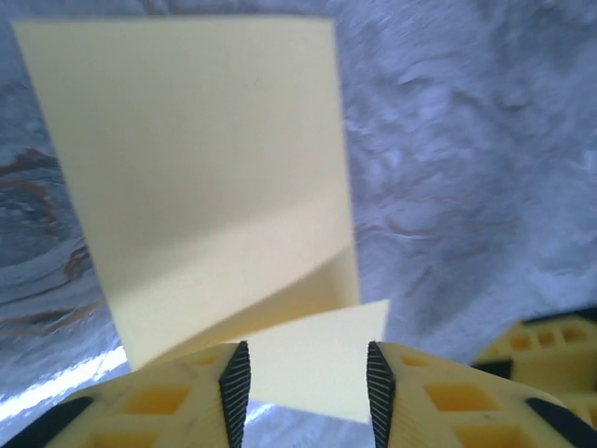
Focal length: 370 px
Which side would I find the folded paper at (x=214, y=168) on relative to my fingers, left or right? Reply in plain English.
To reach the folded paper at (x=214, y=168), the hand has to go left.

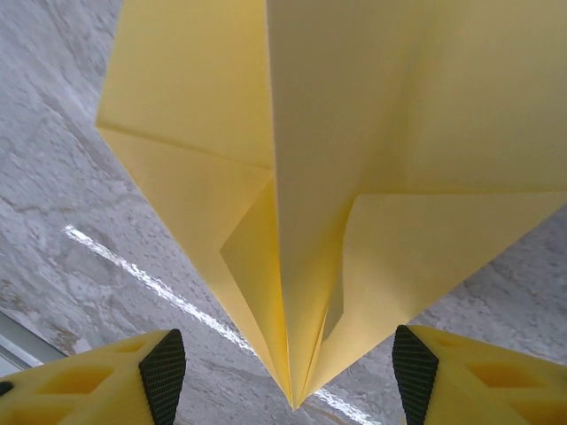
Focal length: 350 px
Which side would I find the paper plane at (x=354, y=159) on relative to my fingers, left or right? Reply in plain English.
To reach the paper plane at (x=354, y=159), the hand has to go right.

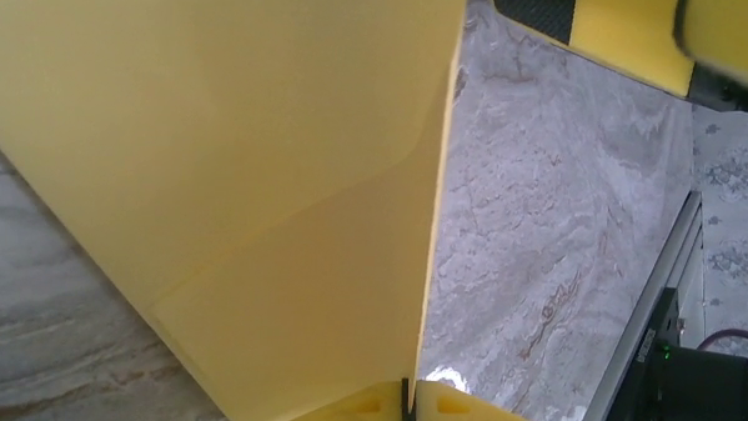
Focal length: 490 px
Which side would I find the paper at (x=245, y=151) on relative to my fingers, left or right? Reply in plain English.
To reach the paper at (x=245, y=151), the hand has to go left.

